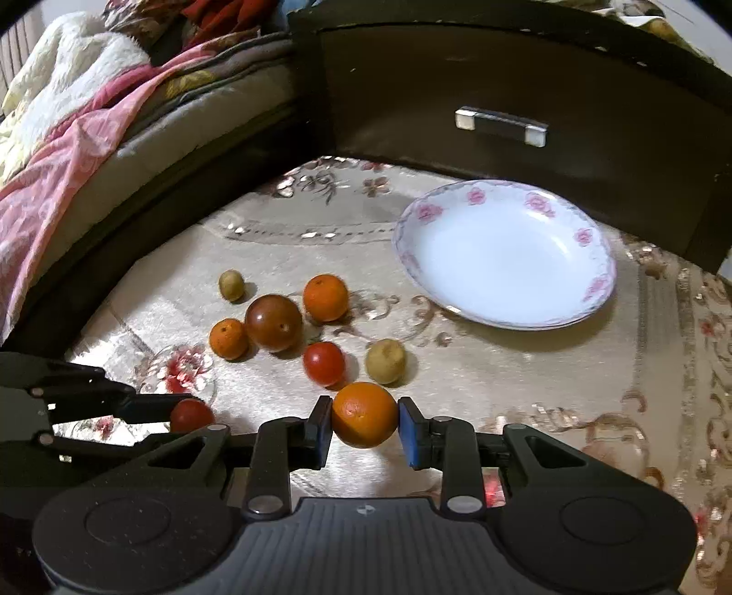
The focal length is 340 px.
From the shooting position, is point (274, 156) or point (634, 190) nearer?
point (634, 190)

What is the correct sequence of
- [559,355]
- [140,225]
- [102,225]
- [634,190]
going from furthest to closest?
1. [140,225]
2. [102,225]
3. [634,190]
4. [559,355]

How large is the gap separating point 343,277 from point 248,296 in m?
0.086

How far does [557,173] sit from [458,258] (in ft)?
0.484

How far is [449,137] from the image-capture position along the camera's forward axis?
320 millimetres

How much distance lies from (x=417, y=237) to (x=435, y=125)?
15.1 centimetres

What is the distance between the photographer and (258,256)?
316 millimetres

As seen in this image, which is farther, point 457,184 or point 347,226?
point 347,226

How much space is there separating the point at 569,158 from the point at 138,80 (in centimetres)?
48.6

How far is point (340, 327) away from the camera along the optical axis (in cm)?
25.3

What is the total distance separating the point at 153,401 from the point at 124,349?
145mm

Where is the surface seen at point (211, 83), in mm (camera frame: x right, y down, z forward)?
(-187, -284, 294)

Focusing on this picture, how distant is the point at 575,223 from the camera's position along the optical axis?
0.832ft

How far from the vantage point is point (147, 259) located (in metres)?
0.309

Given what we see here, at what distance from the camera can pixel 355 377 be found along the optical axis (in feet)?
0.736

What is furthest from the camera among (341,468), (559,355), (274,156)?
(274,156)

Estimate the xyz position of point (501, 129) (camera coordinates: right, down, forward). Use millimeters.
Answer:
(125, -183, 266)

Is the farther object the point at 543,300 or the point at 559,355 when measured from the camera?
the point at 543,300

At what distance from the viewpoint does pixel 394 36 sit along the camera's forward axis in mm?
258

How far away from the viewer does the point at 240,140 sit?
1.212 feet

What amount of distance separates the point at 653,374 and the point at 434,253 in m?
0.205

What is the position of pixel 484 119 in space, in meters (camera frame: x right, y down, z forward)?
(0.110, -0.194, 0.267)

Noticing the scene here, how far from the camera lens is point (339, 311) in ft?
0.804
